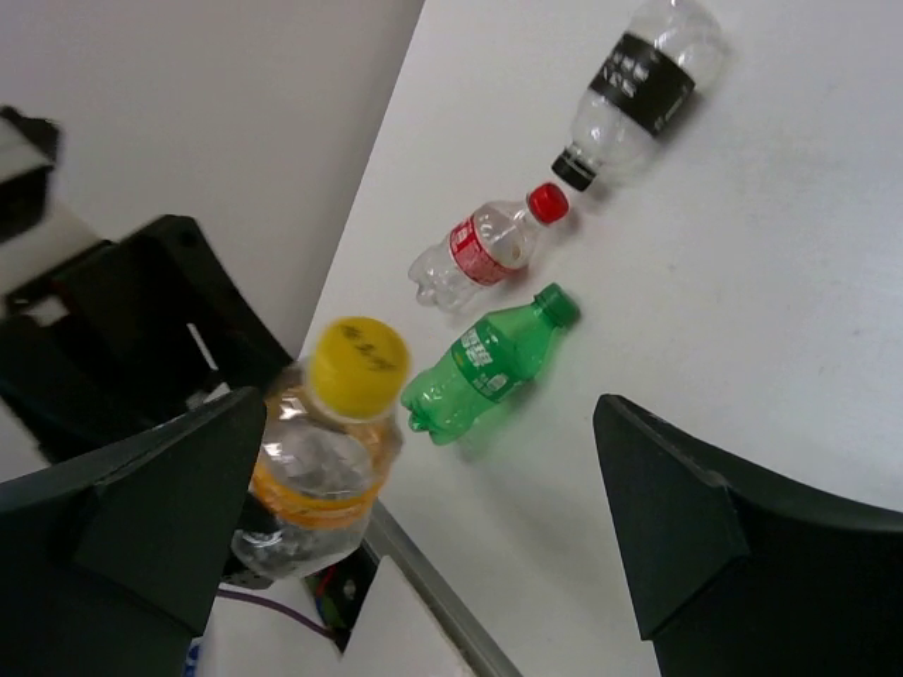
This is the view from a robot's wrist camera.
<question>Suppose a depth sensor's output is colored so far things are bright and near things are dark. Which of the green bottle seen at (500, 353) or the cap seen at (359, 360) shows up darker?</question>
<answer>The cap.</answer>
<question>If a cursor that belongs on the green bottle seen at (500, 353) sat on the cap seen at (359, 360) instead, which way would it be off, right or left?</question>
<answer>Left.</answer>
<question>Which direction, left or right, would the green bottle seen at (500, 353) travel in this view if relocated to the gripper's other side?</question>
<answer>Left.</answer>
